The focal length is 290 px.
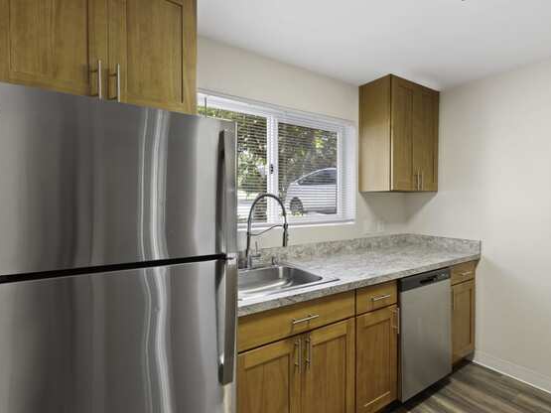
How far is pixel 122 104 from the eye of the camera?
2.81 feet

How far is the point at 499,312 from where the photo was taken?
94.5 inches

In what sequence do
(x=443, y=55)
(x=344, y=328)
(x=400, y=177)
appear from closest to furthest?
(x=344, y=328), (x=443, y=55), (x=400, y=177)

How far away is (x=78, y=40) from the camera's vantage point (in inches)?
42.1

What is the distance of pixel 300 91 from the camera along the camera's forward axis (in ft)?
7.53

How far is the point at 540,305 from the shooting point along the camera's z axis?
7.19 feet

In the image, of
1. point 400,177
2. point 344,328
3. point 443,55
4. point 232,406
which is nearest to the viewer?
point 232,406

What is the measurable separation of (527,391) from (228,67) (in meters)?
3.10

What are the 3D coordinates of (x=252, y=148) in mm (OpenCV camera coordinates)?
(-169, -422, 2124)

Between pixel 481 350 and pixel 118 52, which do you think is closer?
pixel 118 52

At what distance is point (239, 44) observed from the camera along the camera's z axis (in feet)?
6.31

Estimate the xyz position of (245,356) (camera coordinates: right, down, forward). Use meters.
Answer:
(-0.13, 0.65, 1.27)

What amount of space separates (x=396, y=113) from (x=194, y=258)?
2144mm

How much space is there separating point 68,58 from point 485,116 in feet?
9.48

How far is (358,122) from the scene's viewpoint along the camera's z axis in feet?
8.79

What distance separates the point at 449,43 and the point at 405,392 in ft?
7.44

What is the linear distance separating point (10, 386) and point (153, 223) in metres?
0.52

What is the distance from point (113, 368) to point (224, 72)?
173cm

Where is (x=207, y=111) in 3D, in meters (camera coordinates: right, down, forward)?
(-0.45, -0.62, 1.91)

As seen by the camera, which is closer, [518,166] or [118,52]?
[118,52]

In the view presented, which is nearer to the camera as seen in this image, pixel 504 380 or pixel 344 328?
pixel 344 328

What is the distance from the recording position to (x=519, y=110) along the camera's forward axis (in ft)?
7.50

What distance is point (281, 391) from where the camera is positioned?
4.57 feet
